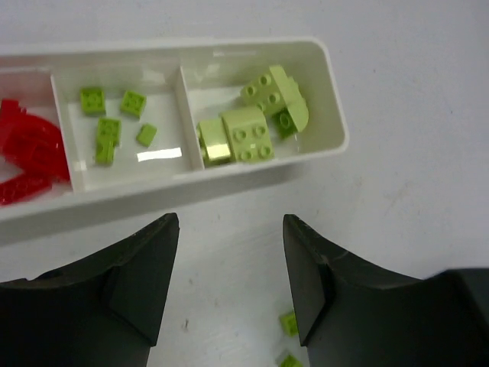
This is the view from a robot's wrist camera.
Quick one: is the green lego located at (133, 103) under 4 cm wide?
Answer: yes
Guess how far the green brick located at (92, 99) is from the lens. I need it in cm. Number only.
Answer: 22.4
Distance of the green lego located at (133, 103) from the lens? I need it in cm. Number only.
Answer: 23.5
